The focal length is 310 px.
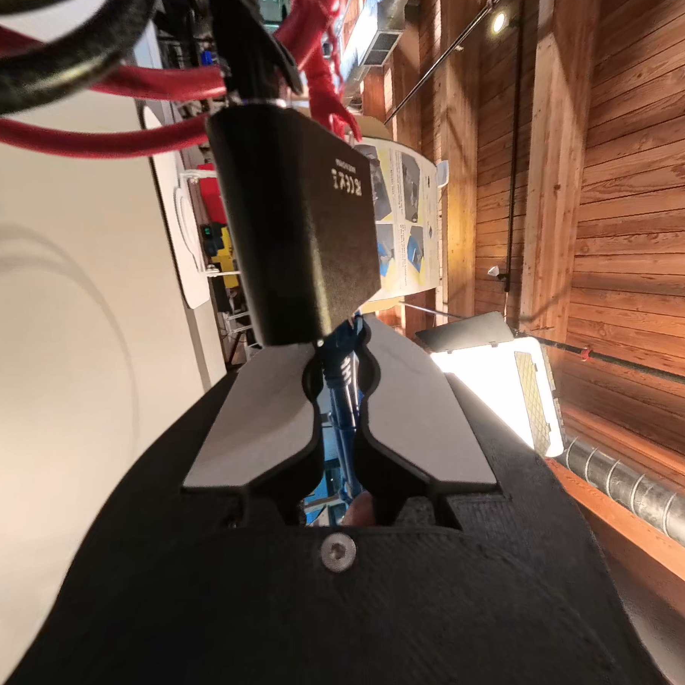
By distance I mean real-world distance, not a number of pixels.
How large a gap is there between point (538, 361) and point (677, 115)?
8.066ft

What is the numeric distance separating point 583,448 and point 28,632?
8.031 ft

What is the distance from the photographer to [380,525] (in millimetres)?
82

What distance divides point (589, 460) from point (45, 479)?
240.7cm

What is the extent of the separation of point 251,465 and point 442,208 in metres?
4.00

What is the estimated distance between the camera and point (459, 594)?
0.04 metres

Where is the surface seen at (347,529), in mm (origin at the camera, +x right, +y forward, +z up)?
(1, 53, -32)

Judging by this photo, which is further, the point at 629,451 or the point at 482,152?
the point at 482,152

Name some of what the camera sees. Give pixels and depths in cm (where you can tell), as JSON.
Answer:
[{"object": "switch", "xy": [295, 221], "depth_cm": 6.7}, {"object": "black cord", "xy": [252, 55]}, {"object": "bright light panel", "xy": [500, 390], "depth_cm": 56.7}]

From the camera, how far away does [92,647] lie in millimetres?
41

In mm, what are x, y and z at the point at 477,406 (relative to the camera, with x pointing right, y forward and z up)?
(37, 82, -17)

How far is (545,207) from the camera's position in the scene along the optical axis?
2316mm

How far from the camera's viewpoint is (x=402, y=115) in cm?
422.8

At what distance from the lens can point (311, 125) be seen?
0.229 ft

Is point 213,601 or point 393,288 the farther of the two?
point 393,288

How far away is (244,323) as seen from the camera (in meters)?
2.02

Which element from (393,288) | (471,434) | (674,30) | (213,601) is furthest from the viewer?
(674,30)

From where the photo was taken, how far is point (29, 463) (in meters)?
0.12
